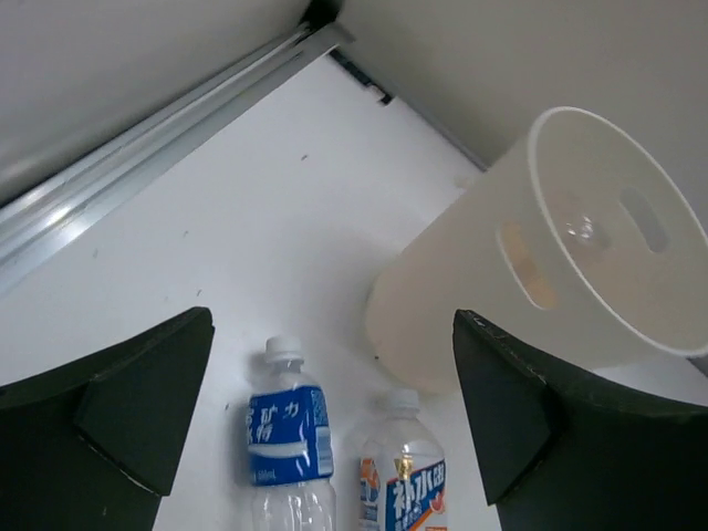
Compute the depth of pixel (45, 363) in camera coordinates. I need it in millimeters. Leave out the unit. 321
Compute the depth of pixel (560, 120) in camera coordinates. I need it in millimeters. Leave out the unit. 319
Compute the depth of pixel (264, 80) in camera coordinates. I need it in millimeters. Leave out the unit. 542
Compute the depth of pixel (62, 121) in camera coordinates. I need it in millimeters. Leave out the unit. 366
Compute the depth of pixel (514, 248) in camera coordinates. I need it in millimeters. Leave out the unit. 286
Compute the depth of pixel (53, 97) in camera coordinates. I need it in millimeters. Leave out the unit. 338
